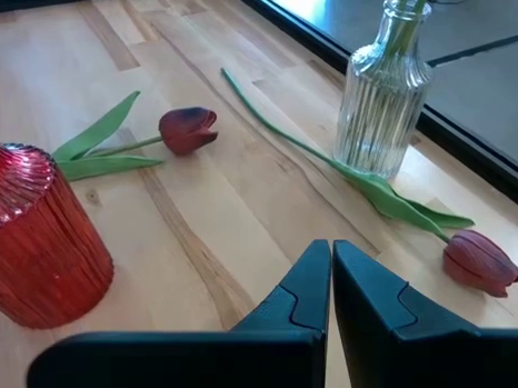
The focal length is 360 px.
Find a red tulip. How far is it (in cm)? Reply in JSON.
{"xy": [479, 266], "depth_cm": 21.6}
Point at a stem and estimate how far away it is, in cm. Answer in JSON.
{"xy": [131, 146], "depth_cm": 29.7}
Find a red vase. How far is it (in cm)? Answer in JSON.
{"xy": [30, 257], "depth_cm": 16.0}
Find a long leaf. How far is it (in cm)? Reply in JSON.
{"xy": [75, 149], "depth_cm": 27.4}
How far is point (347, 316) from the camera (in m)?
0.085
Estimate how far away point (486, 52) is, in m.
2.351
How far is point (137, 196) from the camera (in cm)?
26.7
